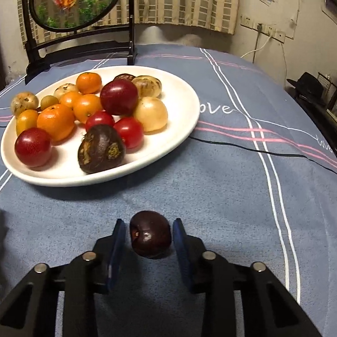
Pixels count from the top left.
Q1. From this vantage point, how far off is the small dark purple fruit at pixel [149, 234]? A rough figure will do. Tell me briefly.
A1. The small dark purple fruit at pixel [149, 234] is at a depth of 10 centimetres.

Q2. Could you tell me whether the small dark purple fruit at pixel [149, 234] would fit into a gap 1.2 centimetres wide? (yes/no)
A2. No.

